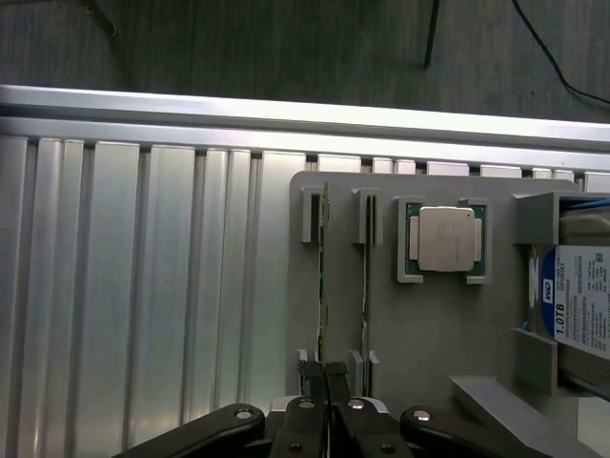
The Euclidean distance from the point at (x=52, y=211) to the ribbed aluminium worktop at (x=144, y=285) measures 8.4 cm.
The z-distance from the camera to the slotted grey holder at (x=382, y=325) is 25.9 cm.
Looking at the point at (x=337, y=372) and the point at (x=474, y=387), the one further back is the point at (x=474, y=387).
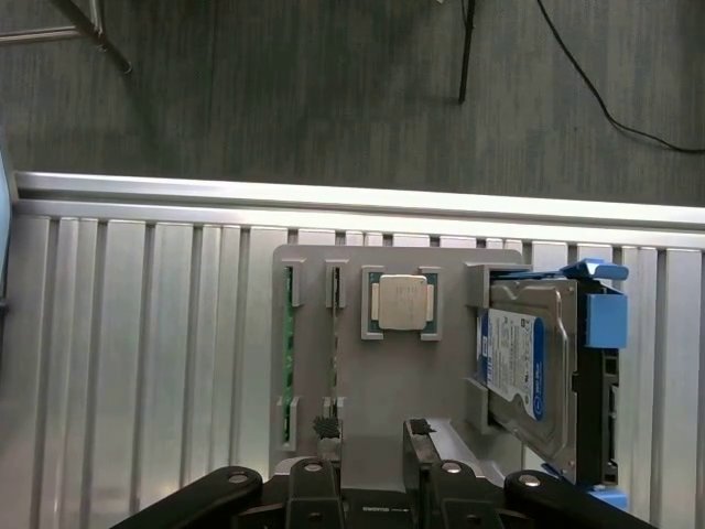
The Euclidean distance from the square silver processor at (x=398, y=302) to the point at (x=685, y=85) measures 144.4 cm.
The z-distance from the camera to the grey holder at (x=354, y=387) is 35.3 cm.
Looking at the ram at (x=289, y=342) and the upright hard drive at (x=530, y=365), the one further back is the ram.
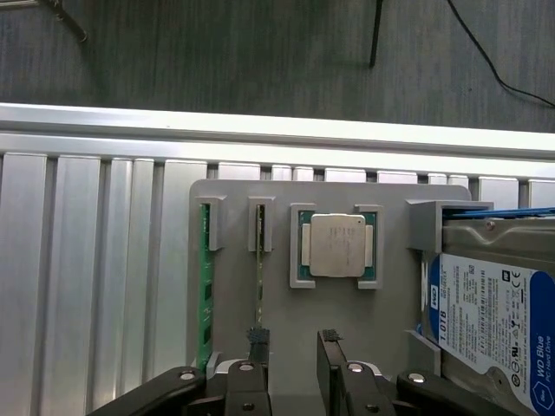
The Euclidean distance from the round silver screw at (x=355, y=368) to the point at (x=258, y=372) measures 2.9 cm.
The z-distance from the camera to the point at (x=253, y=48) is 110.2 cm.
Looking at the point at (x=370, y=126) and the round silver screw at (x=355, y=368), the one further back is the point at (x=370, y=126).
